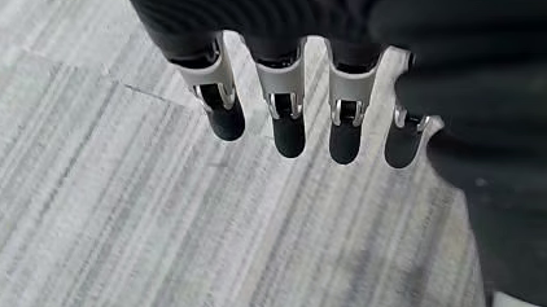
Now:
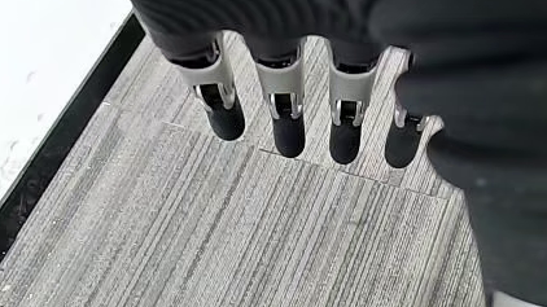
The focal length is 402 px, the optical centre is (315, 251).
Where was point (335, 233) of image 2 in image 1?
[196, 174]
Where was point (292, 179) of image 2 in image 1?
[157, 118]
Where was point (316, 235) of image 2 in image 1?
[178, 174]
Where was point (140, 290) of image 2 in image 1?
out of view
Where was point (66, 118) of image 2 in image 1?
out of view
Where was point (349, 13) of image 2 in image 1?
on the gripper
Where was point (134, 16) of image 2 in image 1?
out of view
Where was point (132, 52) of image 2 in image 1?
out of view
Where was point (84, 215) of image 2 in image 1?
out of view
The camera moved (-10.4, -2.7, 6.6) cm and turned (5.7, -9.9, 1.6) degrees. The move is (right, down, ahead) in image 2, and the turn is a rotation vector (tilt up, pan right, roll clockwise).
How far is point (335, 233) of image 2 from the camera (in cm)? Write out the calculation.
In image 1: (196, 174)
Lens distortion: small
Corrected for the turn = (196, 174) rotated by (-5.7, 9.9, -1.6) degrees = (268, 219)
Shift in x = 268 - 335 = -67 px
Pixels from centre = 268 - 315 = -47 px
Depth = (focal length × move right - pixels from centre × move ahead) / shift = (402 × (-10.4) - (-47) × 6.6) / (-67) = (-4180.8 - (-310.2)) / (-67) = -3870.6 / (-67) = 57.8 cm
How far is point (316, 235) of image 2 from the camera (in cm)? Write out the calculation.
In image 1: (178, 174)
Lens distortion: small
Corrected for the turn = (178, 174) rotated by (-5.7, 9.9, -1.6) degrees = (252, 220)
Shift in x = 252 - 316 = -64 px
Pixels from centre = 252 - 315 = -63 px
Depth = (focal length × move right - pixels from centre × move ahead) / shift = (402 × (-10.4) - (-63) × 6.6) / (-64) = (-4180.8 - (-415.8)) / (-64) = -3765 / (-64) = 58.8 cm
